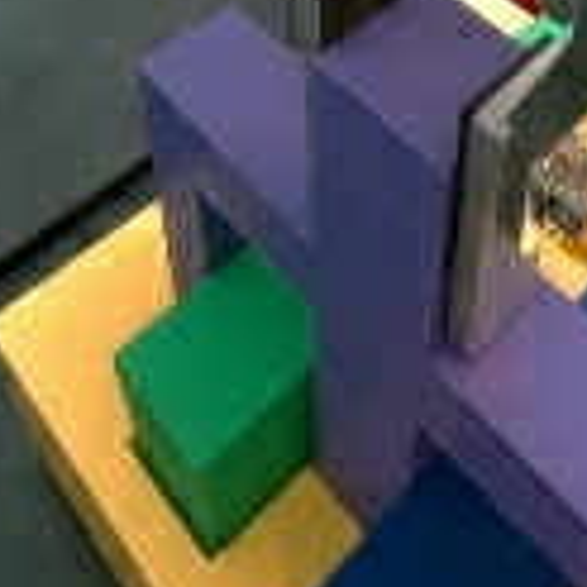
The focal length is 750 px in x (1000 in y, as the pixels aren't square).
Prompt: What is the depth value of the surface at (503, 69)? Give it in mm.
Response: 129 mm

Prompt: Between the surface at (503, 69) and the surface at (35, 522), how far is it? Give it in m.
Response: 0.203 m

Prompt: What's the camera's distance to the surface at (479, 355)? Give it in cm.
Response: 13.9 cm

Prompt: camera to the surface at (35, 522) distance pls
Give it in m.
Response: 0.262 m

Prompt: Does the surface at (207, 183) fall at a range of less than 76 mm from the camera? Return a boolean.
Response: false

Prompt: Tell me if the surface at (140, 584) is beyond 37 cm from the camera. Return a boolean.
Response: false

